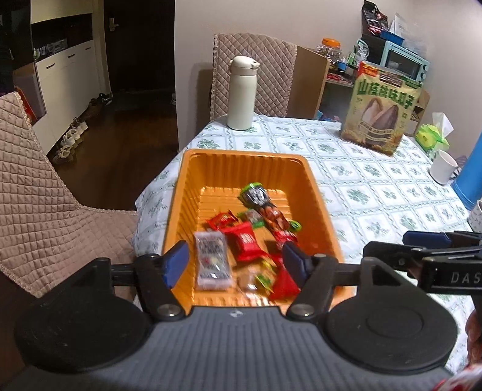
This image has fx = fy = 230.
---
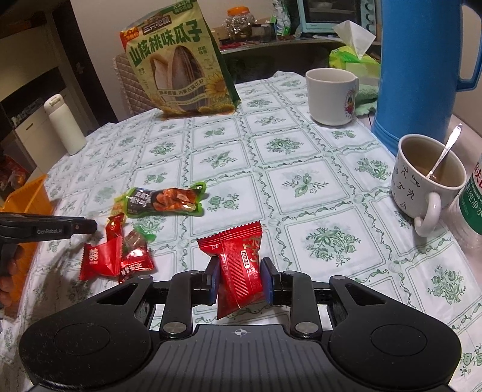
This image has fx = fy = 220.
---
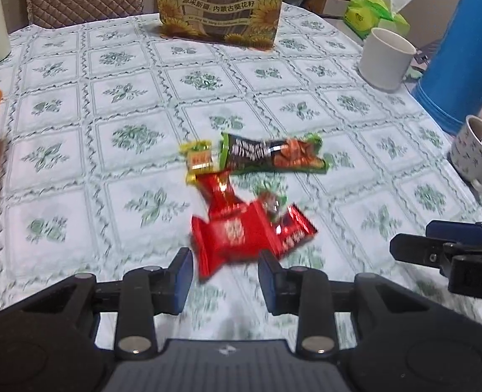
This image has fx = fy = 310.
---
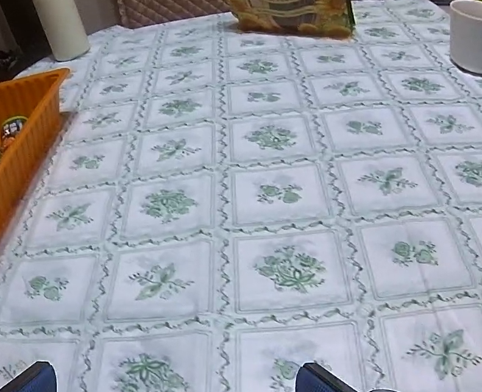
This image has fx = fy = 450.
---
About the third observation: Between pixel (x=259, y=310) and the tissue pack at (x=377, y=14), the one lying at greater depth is the tissue pack at (x=377, y=14).
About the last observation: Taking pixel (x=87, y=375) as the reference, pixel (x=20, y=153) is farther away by 0.153 m.
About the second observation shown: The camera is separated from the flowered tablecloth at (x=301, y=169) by 0.279 m.
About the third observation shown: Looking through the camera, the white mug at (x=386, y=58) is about 0.415 m away.
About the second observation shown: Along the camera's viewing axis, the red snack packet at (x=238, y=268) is 0.134 m out.
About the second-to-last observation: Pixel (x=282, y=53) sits 0.469 m from the camera.
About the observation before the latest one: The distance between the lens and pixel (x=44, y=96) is 0.321 m.
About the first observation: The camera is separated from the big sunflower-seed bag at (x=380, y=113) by 0.500 m.
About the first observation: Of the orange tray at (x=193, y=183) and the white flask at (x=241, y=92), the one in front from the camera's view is the orange tray.
